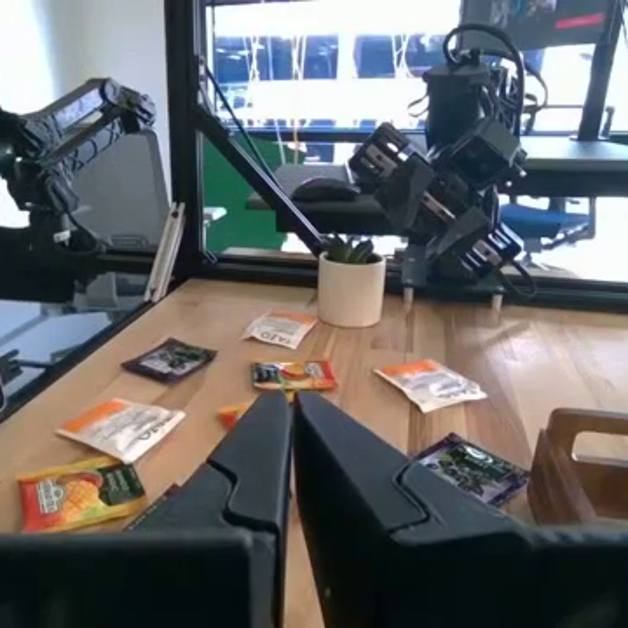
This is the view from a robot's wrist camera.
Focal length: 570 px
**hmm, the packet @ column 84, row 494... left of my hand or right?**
Left

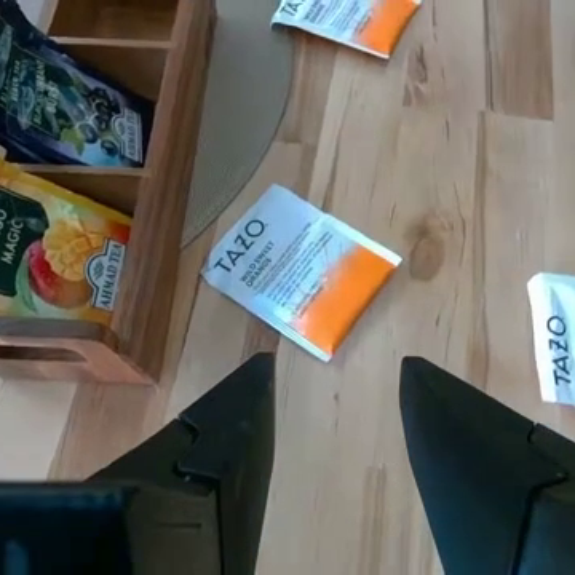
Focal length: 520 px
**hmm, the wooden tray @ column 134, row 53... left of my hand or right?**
Left

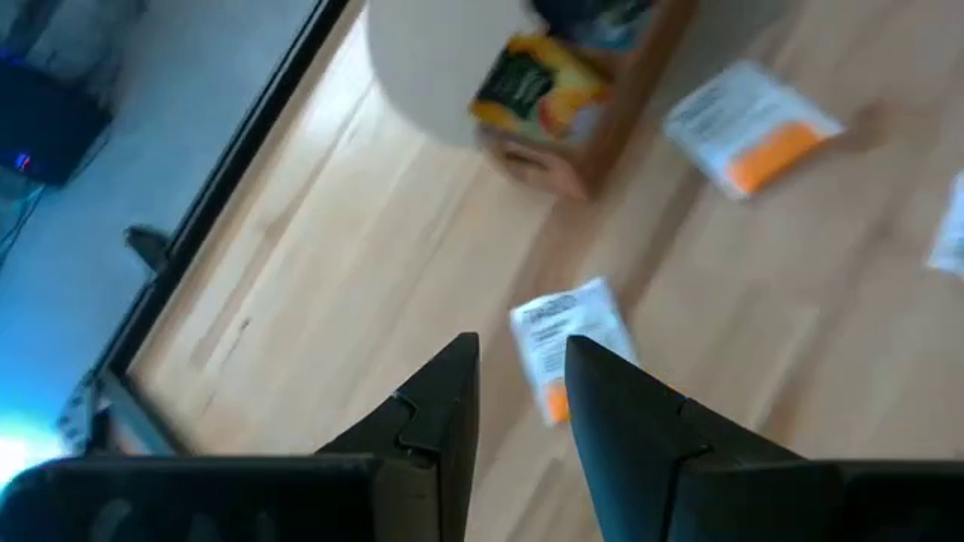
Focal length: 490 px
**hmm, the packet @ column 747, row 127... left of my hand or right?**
Right

